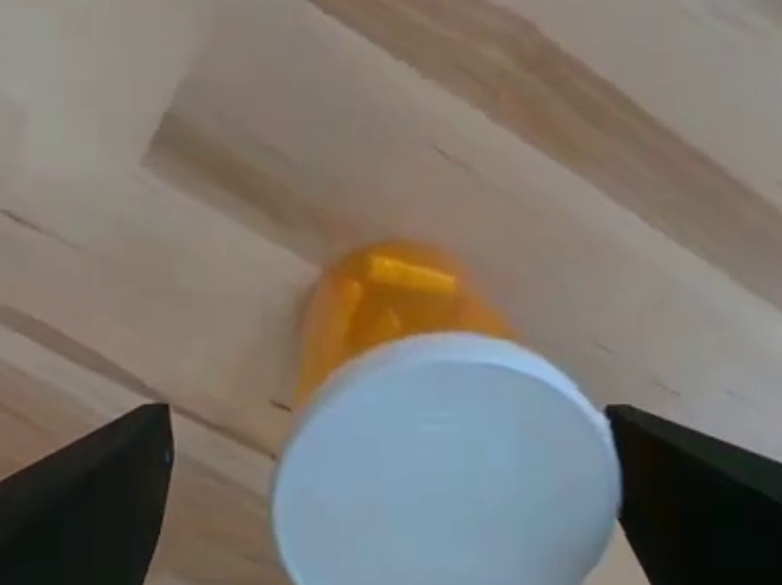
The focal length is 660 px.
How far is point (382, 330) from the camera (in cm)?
12.3
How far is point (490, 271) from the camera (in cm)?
14.3
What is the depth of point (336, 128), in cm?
13.2
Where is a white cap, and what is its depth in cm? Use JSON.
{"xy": [447, 486], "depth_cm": 8.1}
